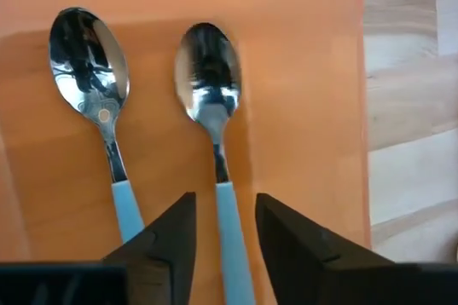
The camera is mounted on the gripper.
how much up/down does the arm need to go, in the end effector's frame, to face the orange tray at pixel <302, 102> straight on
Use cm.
Up 3.3 cm.
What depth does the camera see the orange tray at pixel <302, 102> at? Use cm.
About 14.0 cm.
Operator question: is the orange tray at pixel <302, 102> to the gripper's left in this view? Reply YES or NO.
NO.
